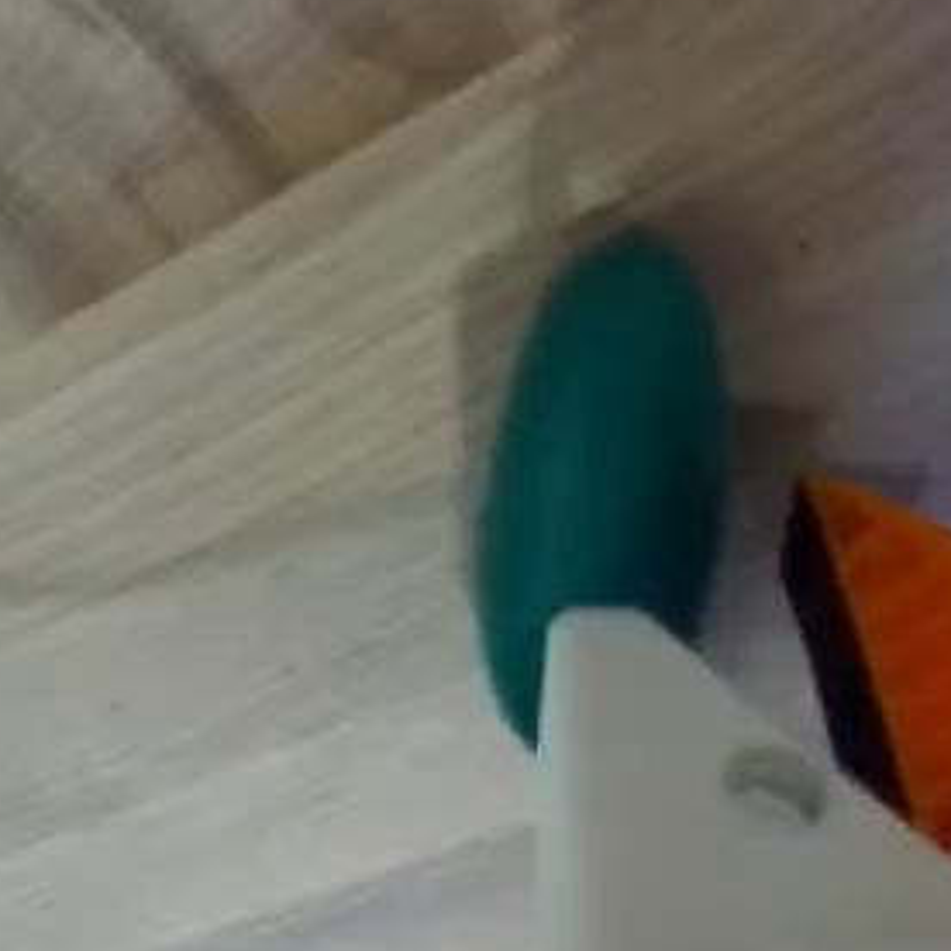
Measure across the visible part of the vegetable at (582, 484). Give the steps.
Actual size ≈ 3.6 cm
Endpoints: (483, 469), (725, 507)
Apparent size = √((725 - 483)² + (507 - 469)²) = 245 px
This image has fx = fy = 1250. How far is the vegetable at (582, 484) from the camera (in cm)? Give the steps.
Depth = focal length × actual size / apparent size = 1250 × 3.6 / 245 = 18.4 cm
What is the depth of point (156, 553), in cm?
20.0
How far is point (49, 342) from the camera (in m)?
0.179
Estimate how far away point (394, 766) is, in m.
0.226
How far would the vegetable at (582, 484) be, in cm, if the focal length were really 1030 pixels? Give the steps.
Depth = focal length × actual size / apparent size = 1030 × 3.6 / 245 = 15.1 cm
